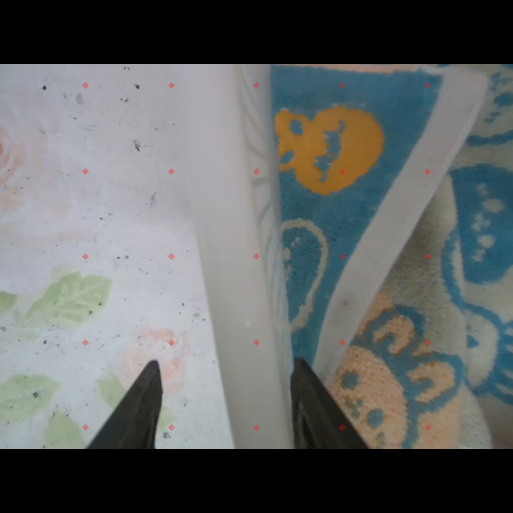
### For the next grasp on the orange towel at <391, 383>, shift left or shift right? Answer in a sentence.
To grasp the orange towel at <391, 383>, the jaws have to slide right.

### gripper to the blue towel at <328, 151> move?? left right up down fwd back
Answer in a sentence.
Getting the fingertips onto the blue towel at <328, 151> requires moving 4.4 cm to the right, 6.0 cm up and 5.0 cm forward.

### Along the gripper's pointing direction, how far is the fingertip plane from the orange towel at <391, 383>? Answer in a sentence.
Projected onto the approach axis, the distance from the fingertips to the orange towel at <391, 383> comes to 1.2 cm.

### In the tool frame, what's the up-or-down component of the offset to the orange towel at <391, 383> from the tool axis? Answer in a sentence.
The up/down move of the end effector in its own frame that lines it up with the orange towel at <391, 383> is 2.2 cm down.

